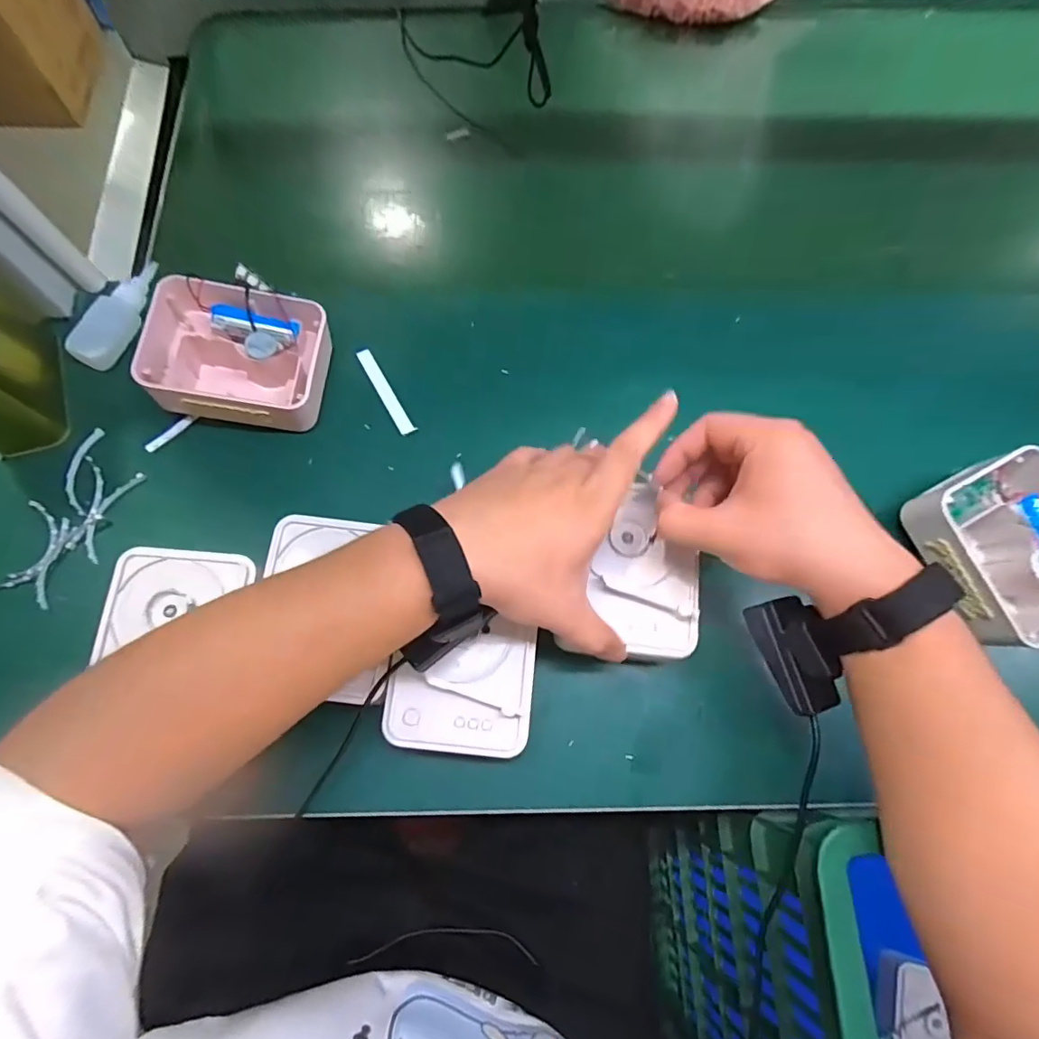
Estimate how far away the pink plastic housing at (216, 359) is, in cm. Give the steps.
Edge pixels: (138, 339), (327, 377)
Actual size ~ 15.7 cm
Size in the image = sqrt((327 - 138)**2 + (377 - 339)**2) = 193 px
Focal length ~ 520 px
Distance = focal length * actual size / size in the image = 520 * 15.7 / 193 = 42.3 cm
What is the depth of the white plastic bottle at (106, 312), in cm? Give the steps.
Edge pixels: (156, 262), (81, 363)
Actual size ~ 10.6 cm
Size in the image = sqrt((156 - 81)**2 + (363 - 262)**2) = 126 px
Distance = focal length * actual size / size in the image = 520 * 10.6 / 126 = 43.7 cm
